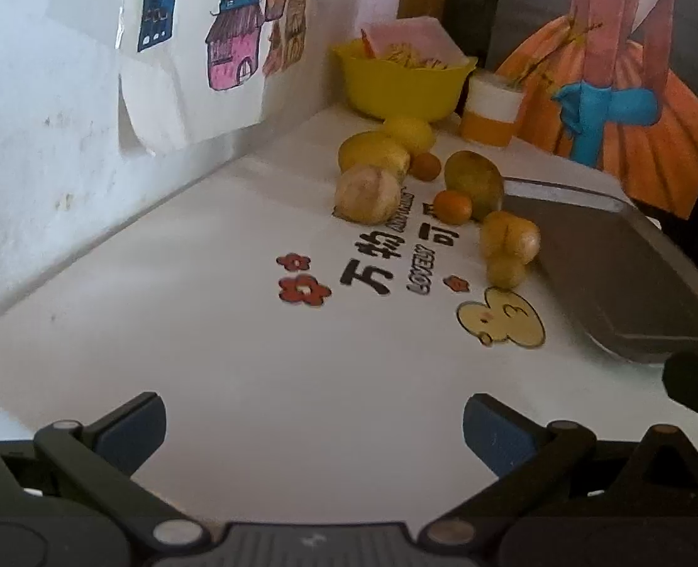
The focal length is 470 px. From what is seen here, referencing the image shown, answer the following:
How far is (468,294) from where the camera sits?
0.293 meters

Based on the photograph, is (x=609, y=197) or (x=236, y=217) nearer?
(x=236, y=217)

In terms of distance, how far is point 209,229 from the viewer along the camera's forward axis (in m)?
0.303

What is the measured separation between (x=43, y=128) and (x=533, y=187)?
460 millimetres

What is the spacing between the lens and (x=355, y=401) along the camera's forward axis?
20.2 centimetres

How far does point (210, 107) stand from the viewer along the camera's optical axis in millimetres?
333

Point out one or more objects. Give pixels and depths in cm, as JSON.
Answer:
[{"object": "white-orange cup", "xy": [493, 109], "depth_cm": 59.1}, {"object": "grey metal tray", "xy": [625, 282], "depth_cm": 34.9}, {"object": "yellow bowl", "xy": [402, 90], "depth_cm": 57.2}, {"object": "lemon", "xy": [409, 131], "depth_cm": 47.3}, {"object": "pear-like fruit", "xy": [509, 238], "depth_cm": 31.0}, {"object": "brownish mango", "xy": [473, 175], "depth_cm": 38.3}]

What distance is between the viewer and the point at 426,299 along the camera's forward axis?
281mm

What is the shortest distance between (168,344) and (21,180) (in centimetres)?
11.5

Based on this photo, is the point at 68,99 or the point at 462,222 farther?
the point at 462,222

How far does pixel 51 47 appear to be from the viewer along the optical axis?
17.7 centimetres

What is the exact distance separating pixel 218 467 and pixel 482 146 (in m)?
0.580

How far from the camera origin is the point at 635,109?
0.815 meters

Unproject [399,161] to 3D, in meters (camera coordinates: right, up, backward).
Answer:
(0.044, 0.103, -0.384)

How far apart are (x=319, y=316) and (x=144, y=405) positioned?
0.465 ft

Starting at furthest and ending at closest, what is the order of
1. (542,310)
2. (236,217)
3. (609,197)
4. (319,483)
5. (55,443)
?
(609,197)
(236,217)
(542,310)
(319,483)
(55,443)

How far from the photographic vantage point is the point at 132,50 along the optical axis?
23.7 centimetres

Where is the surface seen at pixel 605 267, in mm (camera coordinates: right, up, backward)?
(225, 14, -364)
